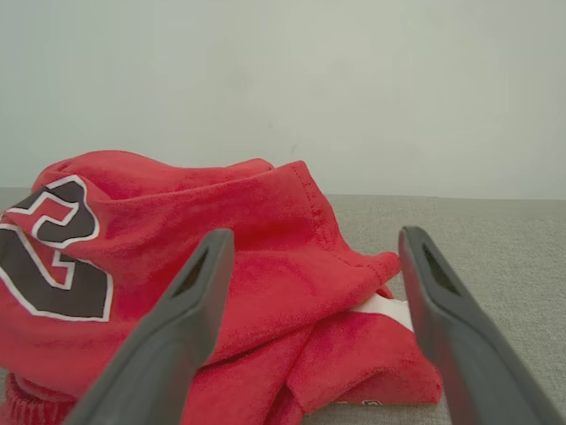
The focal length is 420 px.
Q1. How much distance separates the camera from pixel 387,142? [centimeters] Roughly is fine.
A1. Looks like 61 centimeters.

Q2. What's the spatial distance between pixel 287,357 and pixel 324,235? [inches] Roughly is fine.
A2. Looks like 3 inches.

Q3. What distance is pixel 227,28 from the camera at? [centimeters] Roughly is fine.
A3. About 60 centimeters from the camera.

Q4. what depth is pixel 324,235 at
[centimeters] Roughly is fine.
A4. I'd estimate 24 centimeters.

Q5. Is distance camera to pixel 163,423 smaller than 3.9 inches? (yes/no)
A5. yes

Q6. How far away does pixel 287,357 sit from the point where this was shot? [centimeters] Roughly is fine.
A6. Pixel 287,357 sits about 20 centimeters away.

